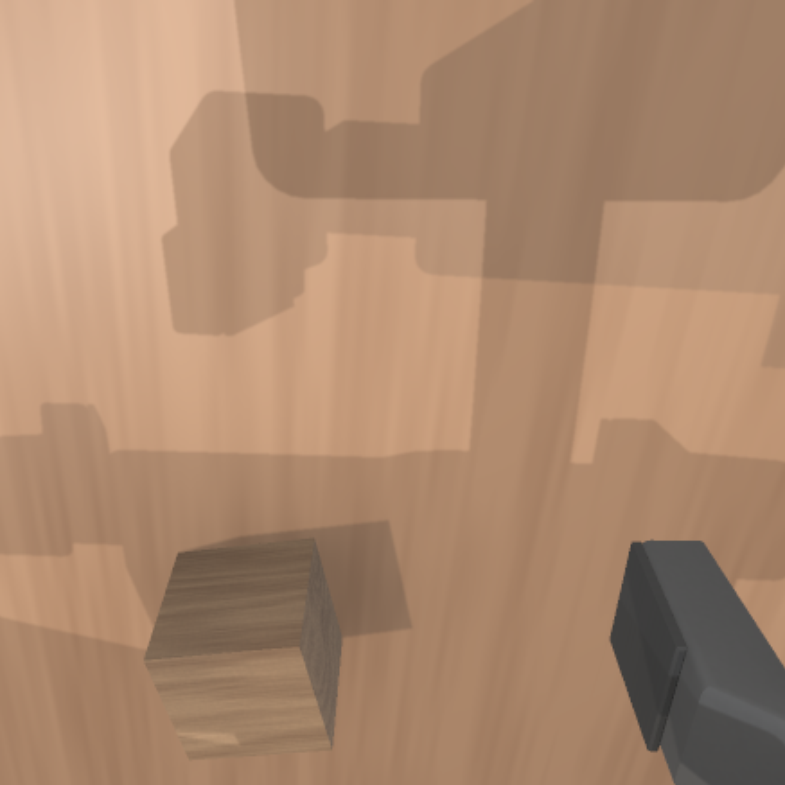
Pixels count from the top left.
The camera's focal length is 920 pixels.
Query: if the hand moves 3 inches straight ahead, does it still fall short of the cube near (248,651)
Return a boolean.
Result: false
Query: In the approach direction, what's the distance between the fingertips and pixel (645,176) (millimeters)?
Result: 52 millimeters forward.
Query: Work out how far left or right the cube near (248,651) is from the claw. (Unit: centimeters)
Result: Probably 1.0 centimeters left.
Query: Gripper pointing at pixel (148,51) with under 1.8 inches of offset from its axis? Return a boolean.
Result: false
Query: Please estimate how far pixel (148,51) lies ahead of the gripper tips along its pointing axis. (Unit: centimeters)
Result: 5.6 centimeters ahead.
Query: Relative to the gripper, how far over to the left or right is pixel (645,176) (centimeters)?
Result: Looks like 5.6 centimeters right.
